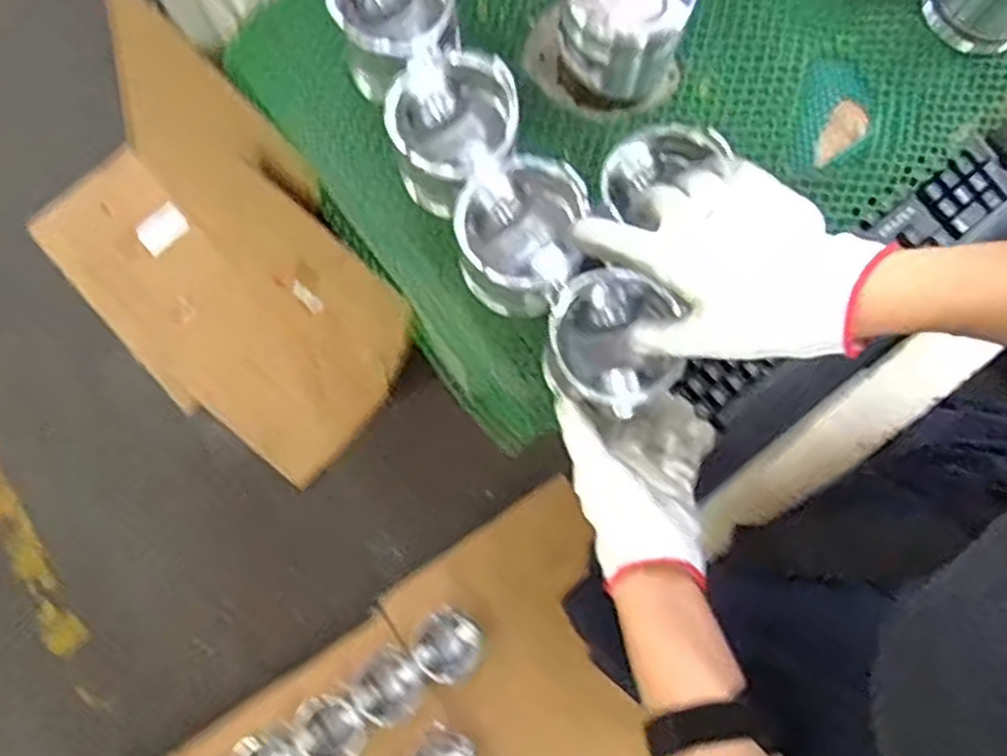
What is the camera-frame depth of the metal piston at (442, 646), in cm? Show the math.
Edges: (466, 615), (429, 679)
Actual span across the line of sight ≈ 10.8 cm
Span in the image = √((466 - 429)² + (679 - 615)²) = 74 px
Focal length ≈ 780 px
Distance = focal length × actual span / span in the image = 780 × 10.8 / 74 = 113.8 cm
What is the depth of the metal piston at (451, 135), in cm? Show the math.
Edges: (450, 50), (450, 218)
Actual span across the line of sight ≈ 12.3 cm
Span in the image = 218 - 50 = 168 px
Distance = focal length × actual span / span in the image = 780 × 12.3 / 168 = 57.1 cm
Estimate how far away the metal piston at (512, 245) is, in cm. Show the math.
Edges: (520, 153), (520, 318)
Actual span across the line of sight ≈ 11.9 cm
Span in the image = 318 - 153 = 165 px
Distance = focal length × actual span / span in the image = 780 × 11.9 / 165 = 56.3 cm
